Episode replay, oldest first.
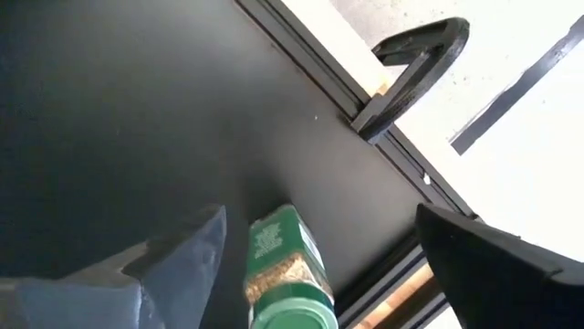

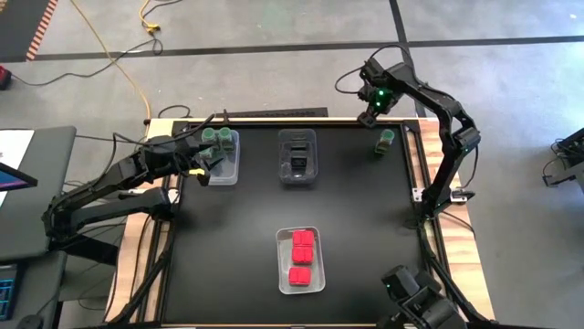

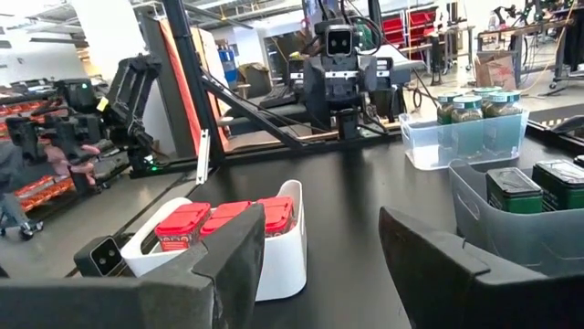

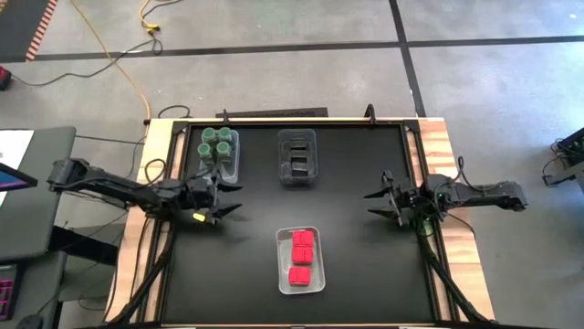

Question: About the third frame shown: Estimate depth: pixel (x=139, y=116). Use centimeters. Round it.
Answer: 78 centimetres.

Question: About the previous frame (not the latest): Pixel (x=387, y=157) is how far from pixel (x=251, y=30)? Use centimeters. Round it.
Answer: 394 centimetres.

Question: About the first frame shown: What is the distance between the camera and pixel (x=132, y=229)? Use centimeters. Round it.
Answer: 23 centimetres.

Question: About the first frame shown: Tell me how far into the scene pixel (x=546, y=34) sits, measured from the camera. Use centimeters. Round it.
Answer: 85 centimetres.

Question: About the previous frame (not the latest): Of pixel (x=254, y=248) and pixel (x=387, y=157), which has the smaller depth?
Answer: Pixel (x=254, y=248).

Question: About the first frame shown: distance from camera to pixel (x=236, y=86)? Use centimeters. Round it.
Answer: 21 centimetres.

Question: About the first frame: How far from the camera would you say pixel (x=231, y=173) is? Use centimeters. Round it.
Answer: 23 centimetres.

